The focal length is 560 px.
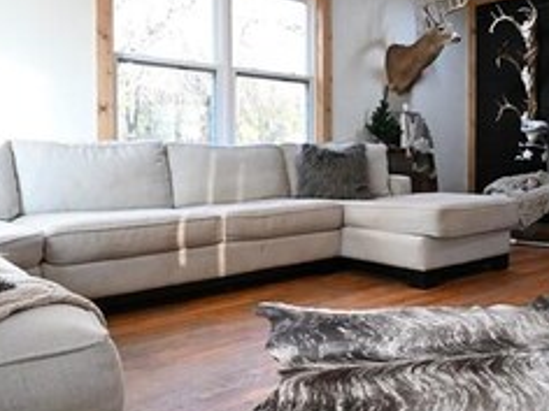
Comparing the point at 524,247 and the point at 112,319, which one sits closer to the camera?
the point at 112,319

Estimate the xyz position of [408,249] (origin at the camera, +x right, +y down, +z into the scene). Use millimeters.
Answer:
(822, 261, 3289)

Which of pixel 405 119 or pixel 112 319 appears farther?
pixel 405 119

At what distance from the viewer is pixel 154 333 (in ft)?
9.15

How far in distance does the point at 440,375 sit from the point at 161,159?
243 cm

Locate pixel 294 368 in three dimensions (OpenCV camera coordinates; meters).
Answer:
(0.11, 0.58, 2.15)

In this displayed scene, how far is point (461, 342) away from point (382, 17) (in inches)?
151

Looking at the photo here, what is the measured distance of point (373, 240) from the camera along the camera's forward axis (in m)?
3.54

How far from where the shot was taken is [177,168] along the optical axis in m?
3.85

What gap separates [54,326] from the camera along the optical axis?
1167 millimetres

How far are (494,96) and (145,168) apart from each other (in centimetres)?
380

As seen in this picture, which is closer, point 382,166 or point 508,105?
point 382,166

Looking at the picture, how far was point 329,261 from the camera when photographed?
12.7 ft

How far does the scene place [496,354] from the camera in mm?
2070

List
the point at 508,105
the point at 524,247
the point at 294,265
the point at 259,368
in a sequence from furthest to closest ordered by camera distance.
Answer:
the point at 508,105, the point at 524,247, the point at 294,265, the point at 259,368

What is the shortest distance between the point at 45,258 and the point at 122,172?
2.65 ft

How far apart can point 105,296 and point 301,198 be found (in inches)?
54.9

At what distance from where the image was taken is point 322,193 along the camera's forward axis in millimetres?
3961

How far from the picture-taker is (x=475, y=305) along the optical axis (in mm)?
2795

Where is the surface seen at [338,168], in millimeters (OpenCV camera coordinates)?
(494, -269, 3991)

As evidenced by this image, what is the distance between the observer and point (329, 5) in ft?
16.0

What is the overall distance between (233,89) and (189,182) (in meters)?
1.08

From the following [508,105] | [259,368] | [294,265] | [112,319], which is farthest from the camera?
[508,105]
